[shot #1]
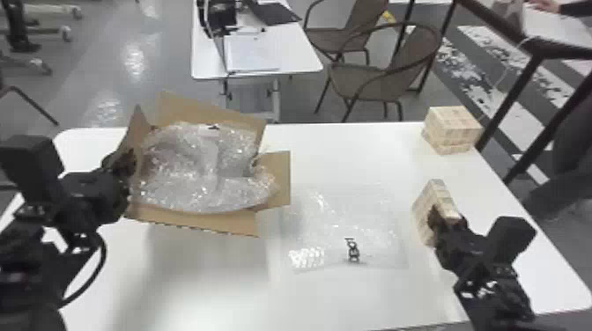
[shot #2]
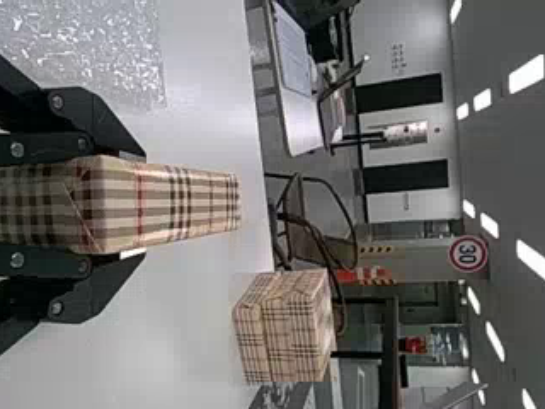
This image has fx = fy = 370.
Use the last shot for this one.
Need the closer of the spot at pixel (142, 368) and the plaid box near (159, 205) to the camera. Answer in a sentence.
The plaid box near (159, 205) sits closer.
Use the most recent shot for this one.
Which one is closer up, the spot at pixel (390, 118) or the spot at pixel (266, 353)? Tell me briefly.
The spot at pixel (266, 353), I think.
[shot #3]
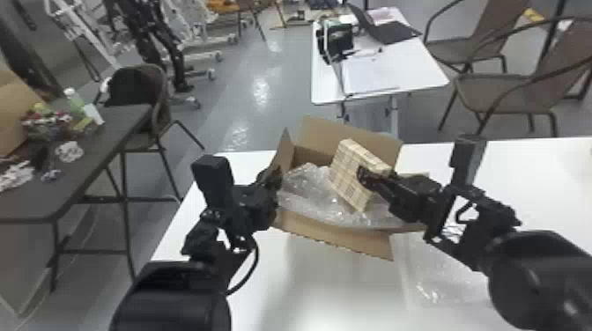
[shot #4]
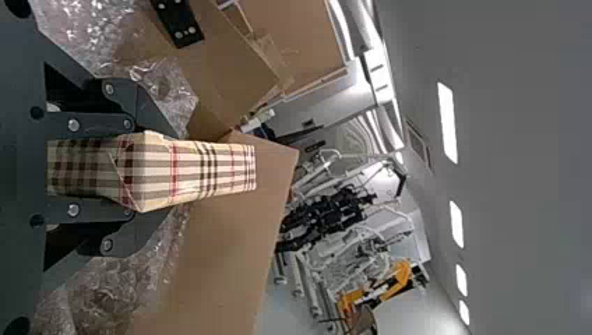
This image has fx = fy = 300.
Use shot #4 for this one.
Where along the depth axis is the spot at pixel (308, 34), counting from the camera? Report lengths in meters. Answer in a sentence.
That's 3.660 meters.
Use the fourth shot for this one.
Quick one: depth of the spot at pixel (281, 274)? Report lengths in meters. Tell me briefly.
Around 3.408 meters.
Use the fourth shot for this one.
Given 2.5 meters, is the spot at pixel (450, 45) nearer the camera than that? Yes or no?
no
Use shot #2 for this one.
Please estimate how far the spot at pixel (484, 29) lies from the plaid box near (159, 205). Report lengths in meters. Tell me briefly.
~7.210 meters
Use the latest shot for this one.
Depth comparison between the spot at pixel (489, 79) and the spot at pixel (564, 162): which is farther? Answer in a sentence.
It's the spot at pixel (489, 79).
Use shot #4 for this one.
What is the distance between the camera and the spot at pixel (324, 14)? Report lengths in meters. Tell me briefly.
Approximately 3.578 meters.
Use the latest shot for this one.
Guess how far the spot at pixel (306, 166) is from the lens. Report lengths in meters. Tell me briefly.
About 3.830 meters from the camera.
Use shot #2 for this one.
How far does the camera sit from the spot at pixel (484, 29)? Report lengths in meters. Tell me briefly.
Roughly 5.767 meters.
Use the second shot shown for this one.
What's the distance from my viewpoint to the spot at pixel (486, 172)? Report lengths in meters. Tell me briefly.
Roughly 6.243 meters from the viewpoint.
